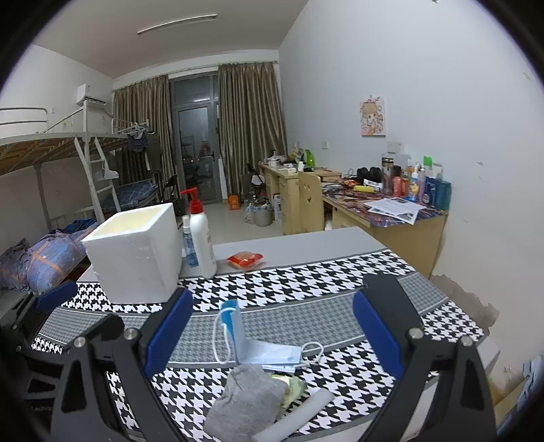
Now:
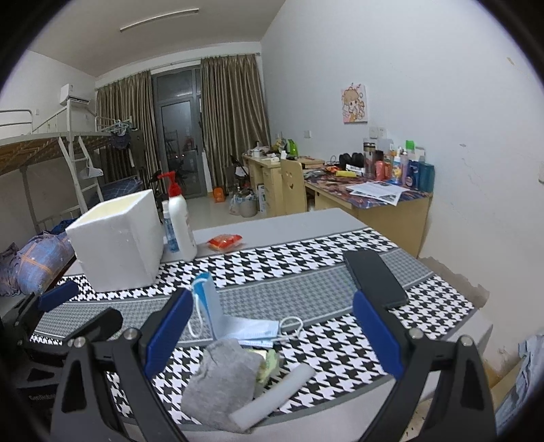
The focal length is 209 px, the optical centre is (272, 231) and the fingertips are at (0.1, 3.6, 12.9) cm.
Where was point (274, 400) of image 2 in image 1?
[294, 422]
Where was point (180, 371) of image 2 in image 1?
[201, 392]
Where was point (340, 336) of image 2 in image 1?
[358, 361]
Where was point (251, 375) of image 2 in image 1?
[275, 401]
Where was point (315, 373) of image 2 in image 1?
[333, 397]
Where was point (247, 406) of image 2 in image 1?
[269, 428]
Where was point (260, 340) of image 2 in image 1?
[282, 365]
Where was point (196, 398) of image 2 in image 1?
[220, 421]
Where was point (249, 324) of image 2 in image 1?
[272, 349]
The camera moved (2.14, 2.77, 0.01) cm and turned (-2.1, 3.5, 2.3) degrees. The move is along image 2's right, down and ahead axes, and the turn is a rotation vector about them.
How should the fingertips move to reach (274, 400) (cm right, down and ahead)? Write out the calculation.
In image 1: (294, 422)
Lens distortion: too large to triangulate
Estimated depth ~ 16.4 cm
Right of the camera ~ 0.2 cm
Down from the camera ~ 17.4 cm
From the fingertips = (right, down, depth) - fingertips = (0.2, 17.4, 16.4) - (0.1, 3.6, 12.9) = (0.1, 13.8, 3.5) cm
Between the fingers? no
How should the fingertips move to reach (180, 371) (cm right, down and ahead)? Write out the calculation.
In image 1: (201, 392)
Lens distortion: too large to triangulate
Estimated depth ~ 20.3 cm
Right of the camera ~ -11.7 cm
Down from the camera ~ 17.8 cm
From the fingertips = (right, down, depth) - fingertips = (-11.7, 17.8, 20.3) - (0.1, 3.6, 12.9) = (-11.8, 14.2, 7.4) cm
Between the fingers? no
